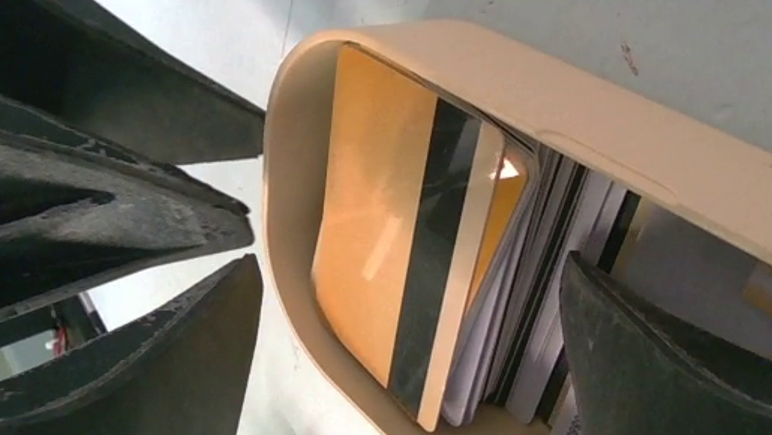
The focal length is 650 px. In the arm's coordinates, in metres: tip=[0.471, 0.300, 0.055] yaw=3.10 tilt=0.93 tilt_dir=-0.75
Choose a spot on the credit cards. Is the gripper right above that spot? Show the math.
Credit cards: at (525, 272)
Spot straight below the gripper: (419, 265)
Gap right in the picture ≈ 0.020 m
Gap up in the picture ≈ 0.001 m
Picture right, in the arm's axes = (cos(yaw), sin(yaw)) = (cos(3.10), sin(3.10)) = (-0.999, 0.042)
Picture up, in the arm's axes = (-sin(yaw), cos(yaw)) = (-0.042, -0.999)
Move = gap right · picture right + gap up · picture up = 0.020 · (-0.999, 0.042) + 0.001 · (-0.042, -0.999) = (-0.020, 0.000) m
Target = tip + move = (0.471, 0.300) + (-0.020, 0.000) = (0.451, 0.300) m
Distance to move = √((-0.020)² + 0.000²) = 0.02000 m
Lined up (within 0.02 m)? 0.02000 ≥ 0.02, so no
